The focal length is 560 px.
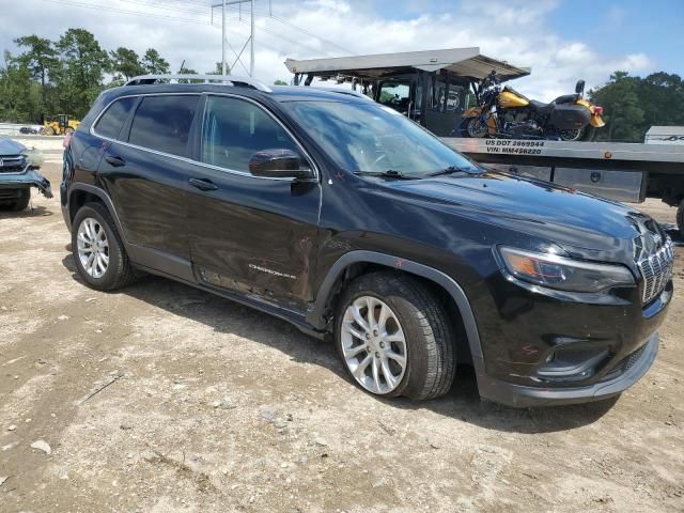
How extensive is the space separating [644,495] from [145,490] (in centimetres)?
220

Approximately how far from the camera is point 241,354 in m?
3.76

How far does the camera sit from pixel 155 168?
13.8ft

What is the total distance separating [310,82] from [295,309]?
27.5ft

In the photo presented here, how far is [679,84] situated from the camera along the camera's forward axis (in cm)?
6581

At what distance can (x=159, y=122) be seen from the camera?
434cm

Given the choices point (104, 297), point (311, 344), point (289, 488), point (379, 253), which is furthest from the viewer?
point (104, 297)

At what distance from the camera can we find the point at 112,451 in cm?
267

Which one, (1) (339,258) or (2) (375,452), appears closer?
(2) (375,452)

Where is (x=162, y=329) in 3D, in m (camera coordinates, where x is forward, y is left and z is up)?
(4.17, 1.34, -0.55)

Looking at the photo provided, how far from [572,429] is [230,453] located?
5.93 feet

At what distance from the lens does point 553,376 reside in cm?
273

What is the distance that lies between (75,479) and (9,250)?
4.90 m

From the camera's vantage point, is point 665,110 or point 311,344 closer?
point 311,344

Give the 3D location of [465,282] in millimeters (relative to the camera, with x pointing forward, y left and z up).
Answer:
(2748, -607, -129)

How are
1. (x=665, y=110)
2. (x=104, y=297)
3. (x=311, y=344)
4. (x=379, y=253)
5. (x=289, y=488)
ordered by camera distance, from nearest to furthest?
(x=289, y=488) → (x=379, y=253) → (x=311, y=344) → (x=104, y=297) → (x=665, y=110)

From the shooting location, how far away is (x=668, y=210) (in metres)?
12.8

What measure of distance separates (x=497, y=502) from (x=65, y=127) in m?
59.2

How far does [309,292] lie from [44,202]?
845 centimetres

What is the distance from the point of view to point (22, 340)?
393cm

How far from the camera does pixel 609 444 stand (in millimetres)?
2879

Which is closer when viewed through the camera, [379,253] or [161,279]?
[379,253]

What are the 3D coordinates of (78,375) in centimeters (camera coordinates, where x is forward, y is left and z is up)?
(343, 161, -73)
